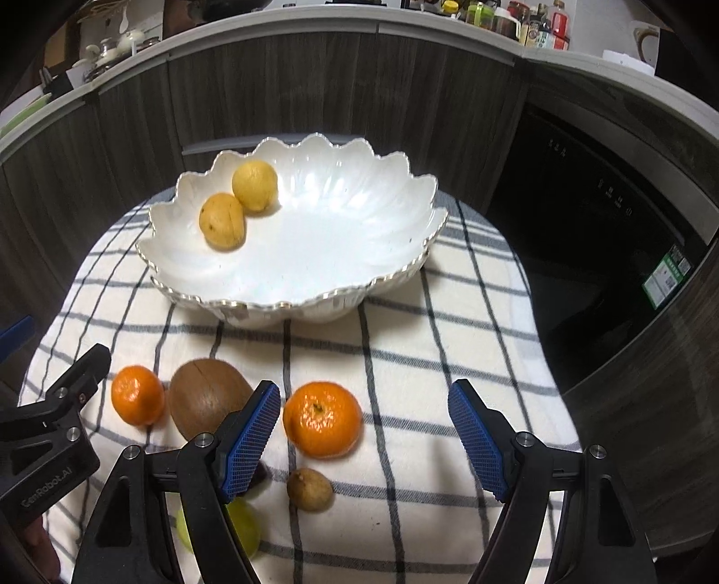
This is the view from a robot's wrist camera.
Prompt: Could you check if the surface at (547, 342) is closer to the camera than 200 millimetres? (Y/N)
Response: N

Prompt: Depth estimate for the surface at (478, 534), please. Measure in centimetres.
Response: about 12.5 centimetres

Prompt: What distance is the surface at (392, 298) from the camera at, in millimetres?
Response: about 244 millimetres

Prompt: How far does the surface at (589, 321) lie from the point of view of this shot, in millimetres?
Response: about 365 millimetres

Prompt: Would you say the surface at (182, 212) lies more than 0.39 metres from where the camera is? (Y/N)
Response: N

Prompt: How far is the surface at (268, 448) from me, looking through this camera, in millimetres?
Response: about 157 millimetres

